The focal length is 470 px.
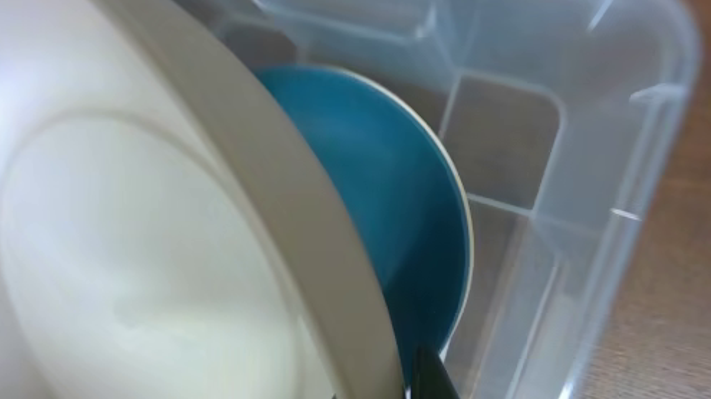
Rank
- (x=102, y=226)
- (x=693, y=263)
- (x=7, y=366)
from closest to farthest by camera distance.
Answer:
1. (x=102, y=226)
2. (x=7, y=366)
3. (x=693, y=263)

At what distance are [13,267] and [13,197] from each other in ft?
0.09

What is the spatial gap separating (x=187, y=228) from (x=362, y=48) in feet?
0.71

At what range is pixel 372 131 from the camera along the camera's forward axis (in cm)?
27.3

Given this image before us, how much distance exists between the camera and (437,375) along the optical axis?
77 mm

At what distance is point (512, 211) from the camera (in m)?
0.29

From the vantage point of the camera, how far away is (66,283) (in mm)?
150

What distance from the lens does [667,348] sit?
0.882 ft

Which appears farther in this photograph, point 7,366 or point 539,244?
point 539,244

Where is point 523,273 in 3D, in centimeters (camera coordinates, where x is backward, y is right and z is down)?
(-28.9, 10.7, 4.7)

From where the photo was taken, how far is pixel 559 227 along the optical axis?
11.08 inches

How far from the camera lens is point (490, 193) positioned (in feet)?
0.95

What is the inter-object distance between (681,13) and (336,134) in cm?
21.2

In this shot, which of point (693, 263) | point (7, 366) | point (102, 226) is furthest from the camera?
point (693, 263)

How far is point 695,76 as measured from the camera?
25.5cm

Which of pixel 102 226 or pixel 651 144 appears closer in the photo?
pixel 102 226

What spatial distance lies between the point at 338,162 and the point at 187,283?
17.4cm

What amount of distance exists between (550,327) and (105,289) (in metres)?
0.25

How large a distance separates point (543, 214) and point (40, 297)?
25.4 centimetres

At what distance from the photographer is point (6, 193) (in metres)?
0.14

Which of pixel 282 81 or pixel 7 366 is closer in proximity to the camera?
pixel 7 366

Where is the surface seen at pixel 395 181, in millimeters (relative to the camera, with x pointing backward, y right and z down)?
(-283, 25, -11)

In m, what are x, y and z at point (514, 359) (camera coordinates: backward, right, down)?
(-0.294, 0.103, 0.103)
